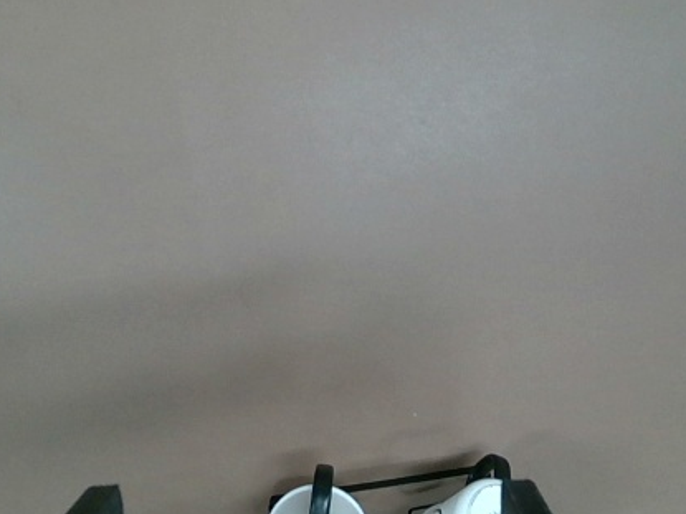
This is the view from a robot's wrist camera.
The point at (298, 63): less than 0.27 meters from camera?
No.
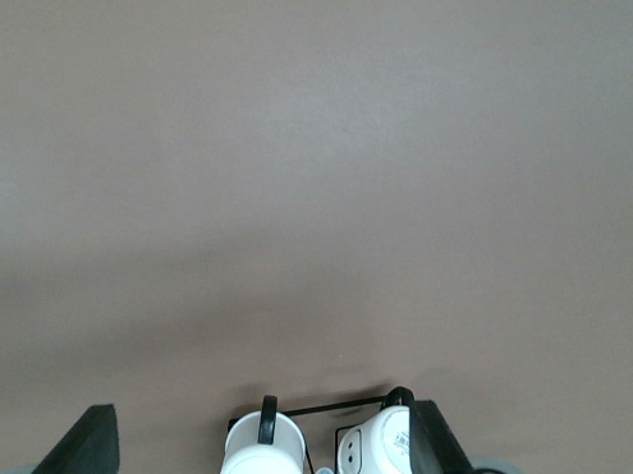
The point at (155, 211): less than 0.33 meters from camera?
No.
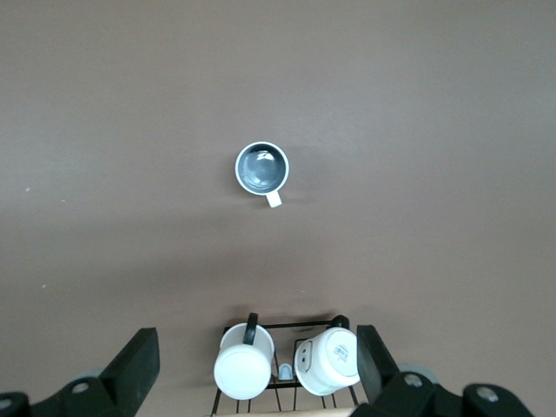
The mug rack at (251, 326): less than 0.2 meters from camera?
No.
